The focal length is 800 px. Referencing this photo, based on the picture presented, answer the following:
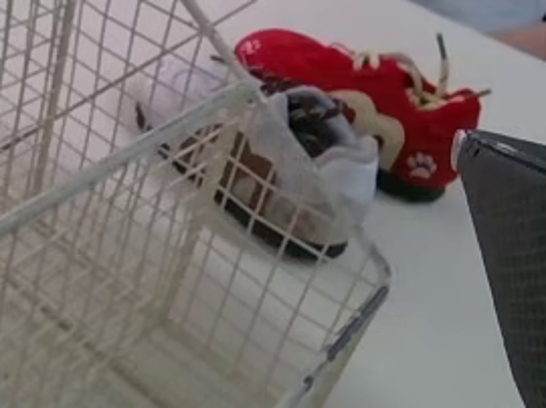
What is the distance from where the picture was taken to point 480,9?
0.961 m

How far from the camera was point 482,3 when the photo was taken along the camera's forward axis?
3.145 feet

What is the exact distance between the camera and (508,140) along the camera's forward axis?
0.324 feet

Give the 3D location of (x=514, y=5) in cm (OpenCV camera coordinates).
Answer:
(28.1, -23.5, 96.8)

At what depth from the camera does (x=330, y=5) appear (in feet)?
2.324

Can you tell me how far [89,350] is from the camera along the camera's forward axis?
1.098 ft

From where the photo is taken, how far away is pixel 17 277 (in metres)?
0.344

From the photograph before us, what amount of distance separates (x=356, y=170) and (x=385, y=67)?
0.112 metres

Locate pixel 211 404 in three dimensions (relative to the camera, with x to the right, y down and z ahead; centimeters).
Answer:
(-2.6, 8.0, 33.5)

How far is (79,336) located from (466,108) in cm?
26.6

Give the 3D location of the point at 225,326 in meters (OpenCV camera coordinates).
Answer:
(-0.022, 0.054, 0.370)

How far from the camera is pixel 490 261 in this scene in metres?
0.103

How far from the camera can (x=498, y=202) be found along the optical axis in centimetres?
9.9

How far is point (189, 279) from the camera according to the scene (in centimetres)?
38.5
